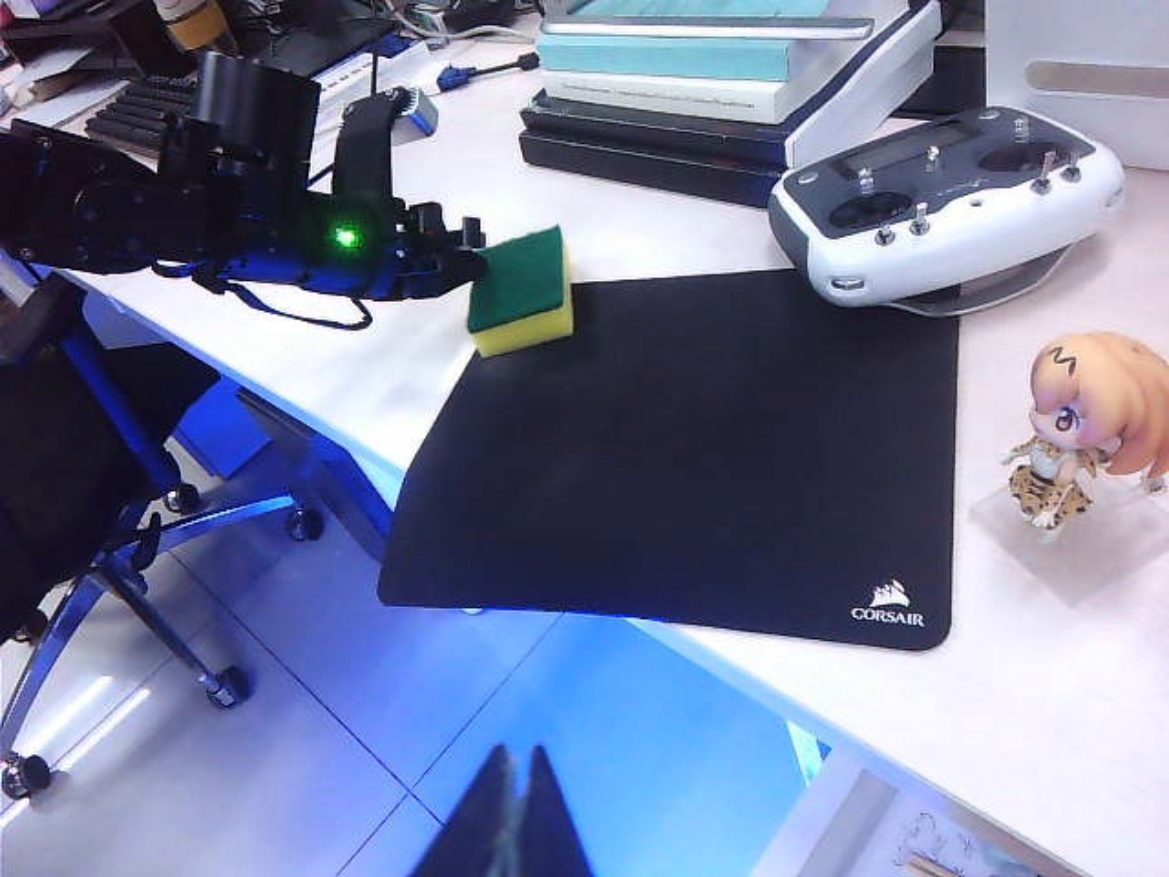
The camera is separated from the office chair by 125.9 cm.
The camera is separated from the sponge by 57.4 cm.
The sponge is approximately 7.3 cm in width.
